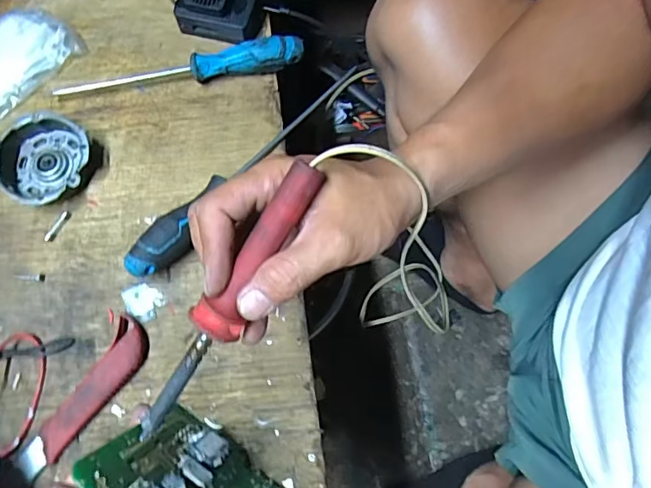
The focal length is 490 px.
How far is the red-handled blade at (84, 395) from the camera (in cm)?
40.4
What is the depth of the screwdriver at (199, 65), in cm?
49.1
